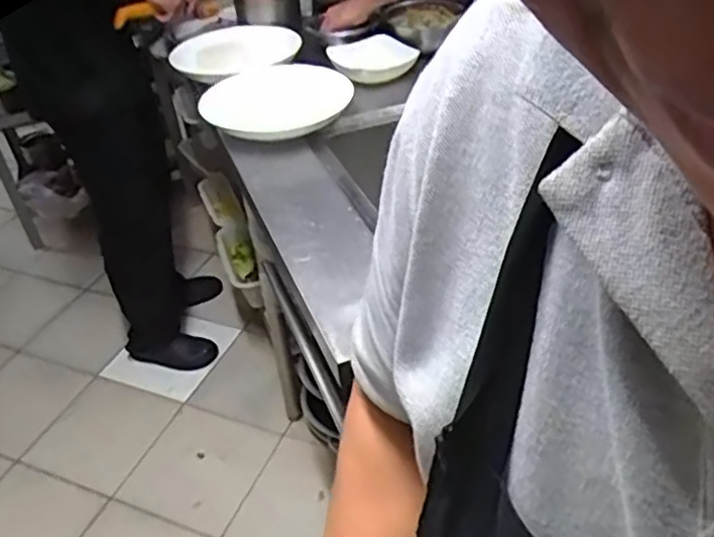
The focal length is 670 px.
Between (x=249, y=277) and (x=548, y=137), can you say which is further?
(x=249, y=277)

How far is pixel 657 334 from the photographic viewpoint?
0.160 metres

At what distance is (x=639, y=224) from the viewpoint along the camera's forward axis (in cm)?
16.7

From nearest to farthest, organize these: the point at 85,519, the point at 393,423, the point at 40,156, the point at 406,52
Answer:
the point at 393,423 → the point at 406,52 → the point at 85,519 → the point at 40,156

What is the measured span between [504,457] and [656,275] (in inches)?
3.67

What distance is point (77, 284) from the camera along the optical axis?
6.787ft

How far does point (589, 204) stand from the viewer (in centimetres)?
17.5

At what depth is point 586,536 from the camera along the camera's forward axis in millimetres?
206

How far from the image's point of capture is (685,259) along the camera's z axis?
0.161 meters

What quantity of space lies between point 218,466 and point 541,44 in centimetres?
155.3

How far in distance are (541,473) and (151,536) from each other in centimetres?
142.2

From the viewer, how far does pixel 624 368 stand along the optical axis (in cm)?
18.0

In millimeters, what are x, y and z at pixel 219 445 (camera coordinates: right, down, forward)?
(-338, 435, 1652)

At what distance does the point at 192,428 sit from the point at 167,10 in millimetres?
986

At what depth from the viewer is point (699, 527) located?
0.559ft

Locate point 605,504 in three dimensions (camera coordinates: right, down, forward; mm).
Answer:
(73, 70, 199)

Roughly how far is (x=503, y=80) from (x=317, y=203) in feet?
2.356

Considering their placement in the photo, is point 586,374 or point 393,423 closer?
point 586,374

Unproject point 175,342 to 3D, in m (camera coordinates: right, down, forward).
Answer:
(-0.488, 0.200, 1.813)

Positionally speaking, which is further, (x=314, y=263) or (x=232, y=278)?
(x=232, y=278)

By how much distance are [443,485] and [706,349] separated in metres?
0.128

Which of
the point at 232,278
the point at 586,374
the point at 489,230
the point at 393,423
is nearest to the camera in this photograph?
the point at 586,374

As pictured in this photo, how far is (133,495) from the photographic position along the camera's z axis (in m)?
1.540
